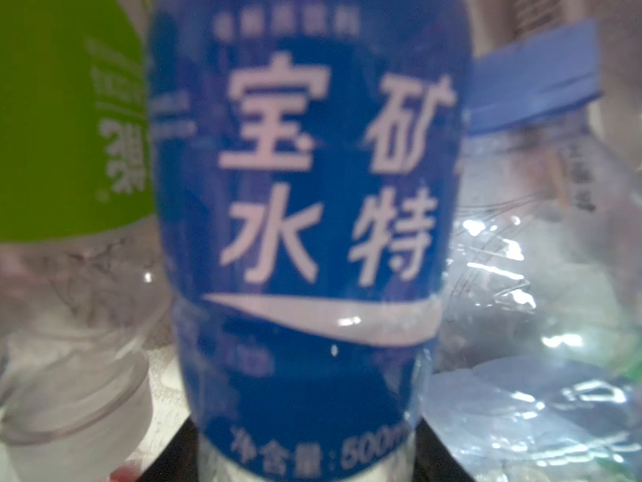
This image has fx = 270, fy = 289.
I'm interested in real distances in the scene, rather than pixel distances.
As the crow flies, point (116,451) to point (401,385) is 13.4 centimeters.
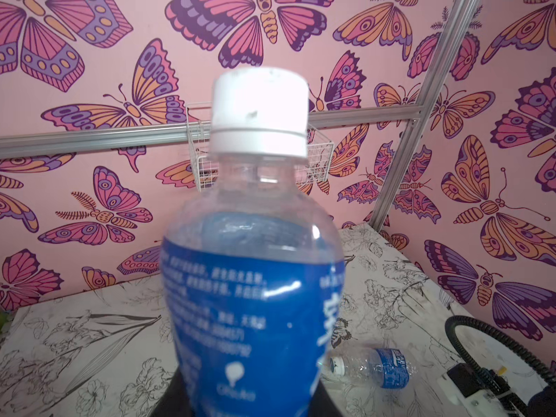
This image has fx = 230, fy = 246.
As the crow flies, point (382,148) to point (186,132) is 61.2 centimeters.
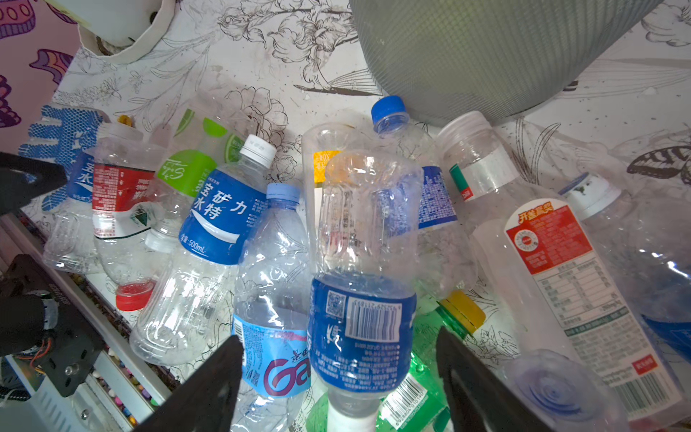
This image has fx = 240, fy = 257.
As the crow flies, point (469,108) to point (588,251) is 12.9 centimeters.
